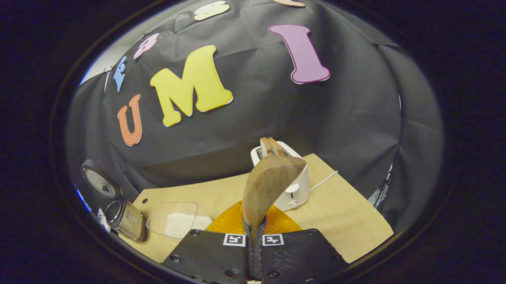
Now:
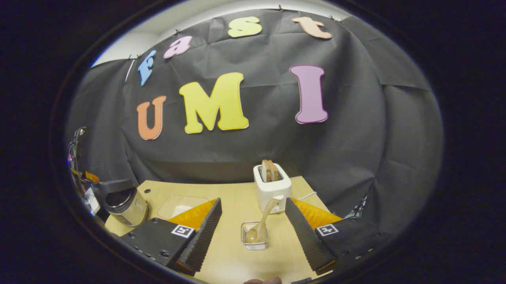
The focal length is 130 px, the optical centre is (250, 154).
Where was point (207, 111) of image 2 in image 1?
[182, 94]
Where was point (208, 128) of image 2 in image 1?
[187, 114]
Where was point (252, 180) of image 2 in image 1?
[252, 167]
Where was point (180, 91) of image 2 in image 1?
[151, 83]
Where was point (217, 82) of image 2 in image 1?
[187, 60]
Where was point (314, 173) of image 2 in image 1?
[328, 147]
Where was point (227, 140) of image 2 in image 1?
[212, 123]
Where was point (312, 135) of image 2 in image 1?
[317, 99]
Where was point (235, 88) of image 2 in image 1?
[208, 60]
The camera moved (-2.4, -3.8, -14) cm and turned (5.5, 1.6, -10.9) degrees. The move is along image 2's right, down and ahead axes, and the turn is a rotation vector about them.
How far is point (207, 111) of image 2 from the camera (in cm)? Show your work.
In image 1: (182, 94)
Lens distortion: too large to triangulate
Depth by eye ≈ 57.1 cm
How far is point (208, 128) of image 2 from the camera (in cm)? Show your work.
In image 1: (187, 114)
Lens distortion: too large to triangulate
Depth by eye ≈ 60.1 cm
